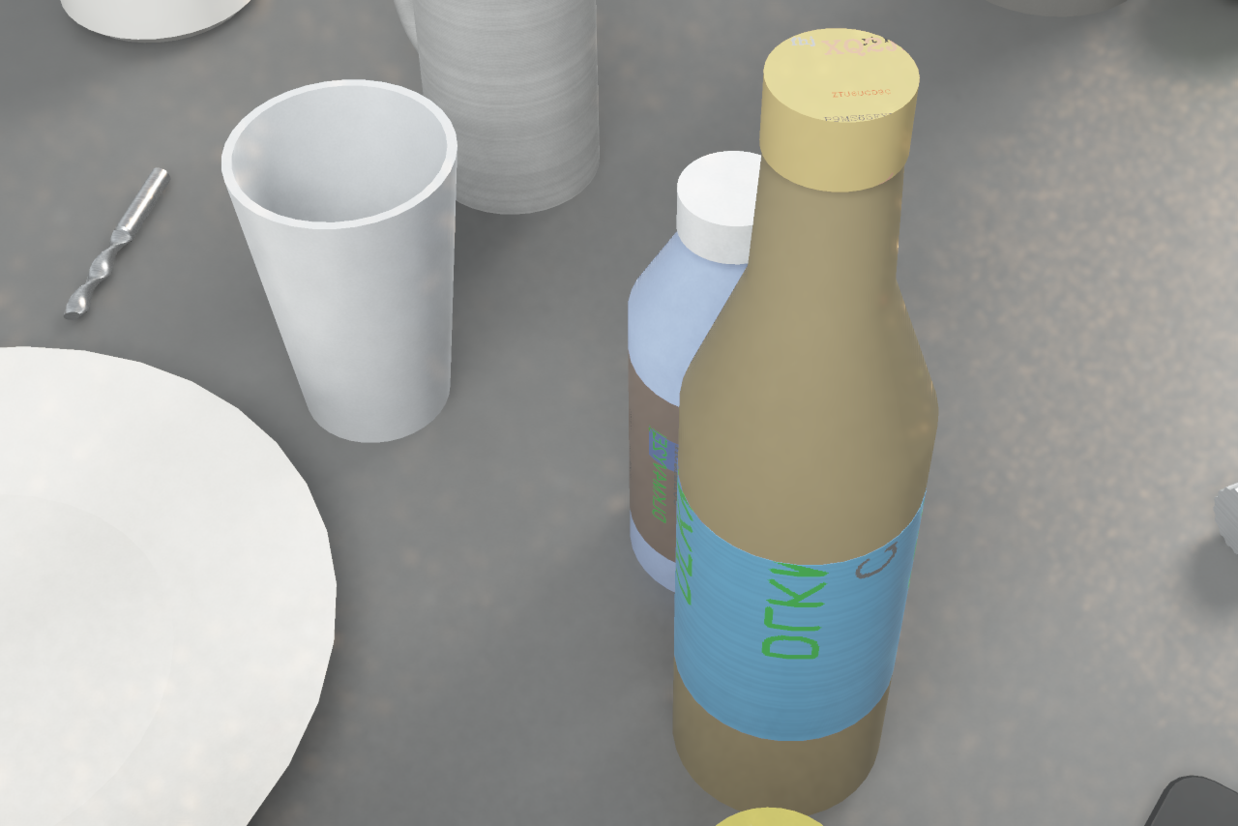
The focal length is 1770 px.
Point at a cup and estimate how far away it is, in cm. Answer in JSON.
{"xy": [361, 273], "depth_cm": 52.0}
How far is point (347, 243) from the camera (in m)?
0.509
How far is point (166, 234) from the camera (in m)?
0.659
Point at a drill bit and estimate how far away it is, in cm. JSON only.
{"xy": [118, 241], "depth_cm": 64.8}
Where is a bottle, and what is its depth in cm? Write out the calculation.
Pixel: (805, 447)
Edge pixels: (679, 418), (936, 425)
Size in the image = √((936 - 679)² + (425 - 418)²) = 257 px
Actual size ≈ 5.8 cm
Distance from the camera = focal length × actual size / size in the image = 1770 × 5.8 / 257 = 39.9 cm
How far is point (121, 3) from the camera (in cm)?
72.0
